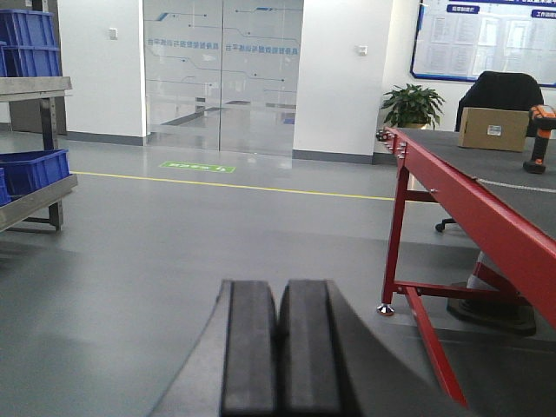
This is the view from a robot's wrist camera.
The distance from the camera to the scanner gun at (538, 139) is 1.22 m.
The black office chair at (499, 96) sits 2.92 m from the camera.
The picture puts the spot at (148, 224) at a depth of 2.67 m.
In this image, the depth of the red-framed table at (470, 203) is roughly 1.01 m.
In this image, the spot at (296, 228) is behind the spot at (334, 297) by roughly 2.69 m.
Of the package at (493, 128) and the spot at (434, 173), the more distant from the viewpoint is the package at (493, 128).
